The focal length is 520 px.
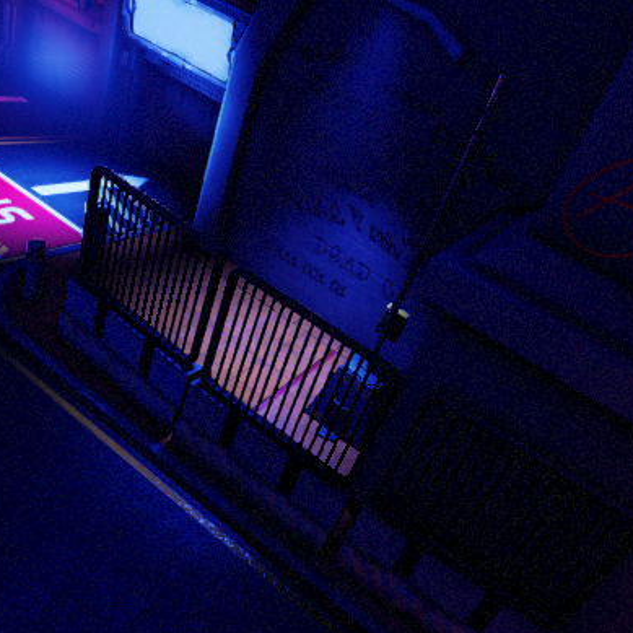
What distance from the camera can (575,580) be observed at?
234 inches

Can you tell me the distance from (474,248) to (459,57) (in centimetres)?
239

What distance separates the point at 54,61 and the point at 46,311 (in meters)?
11.6

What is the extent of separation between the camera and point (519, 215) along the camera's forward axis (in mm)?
7732

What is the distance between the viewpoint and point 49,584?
6033mm

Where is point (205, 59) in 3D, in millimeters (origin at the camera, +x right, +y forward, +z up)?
(-2551, 12402, 6135)

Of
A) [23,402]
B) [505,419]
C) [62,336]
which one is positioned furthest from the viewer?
[62,336]

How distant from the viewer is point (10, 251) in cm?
1026

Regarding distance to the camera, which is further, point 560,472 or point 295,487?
point 295,487

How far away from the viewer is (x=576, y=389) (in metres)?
4.93

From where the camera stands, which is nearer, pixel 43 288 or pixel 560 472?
pixel 560 472

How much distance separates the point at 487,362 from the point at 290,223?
6.12 m

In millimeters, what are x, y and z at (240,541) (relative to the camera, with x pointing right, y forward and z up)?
(-876, 6923, -2741)

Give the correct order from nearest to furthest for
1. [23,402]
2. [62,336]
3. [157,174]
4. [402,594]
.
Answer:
[402,594] < [23,402] < [62,336] < [157,174]

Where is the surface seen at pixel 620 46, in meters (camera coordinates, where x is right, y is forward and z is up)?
(4.33, 6.56, 3.85)

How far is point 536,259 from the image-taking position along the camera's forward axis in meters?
5.25

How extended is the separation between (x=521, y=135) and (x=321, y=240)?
4.37m

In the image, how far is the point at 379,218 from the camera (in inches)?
377

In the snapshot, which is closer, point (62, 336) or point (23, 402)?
point (23, 402)

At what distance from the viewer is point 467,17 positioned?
7569mm

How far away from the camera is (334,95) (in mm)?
9272

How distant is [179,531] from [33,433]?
230 centimetres

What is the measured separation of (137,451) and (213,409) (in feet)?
4.37
